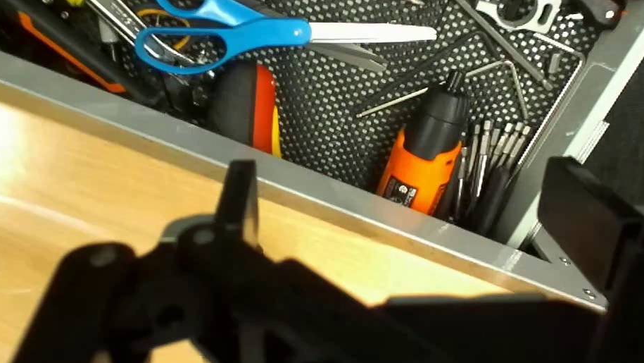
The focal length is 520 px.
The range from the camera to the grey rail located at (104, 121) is 294mm.
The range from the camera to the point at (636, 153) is 1216mm.
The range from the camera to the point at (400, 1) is 365mm.
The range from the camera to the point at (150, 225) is 301mm.
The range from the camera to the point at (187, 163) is 293mm.
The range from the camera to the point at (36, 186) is 294mm.
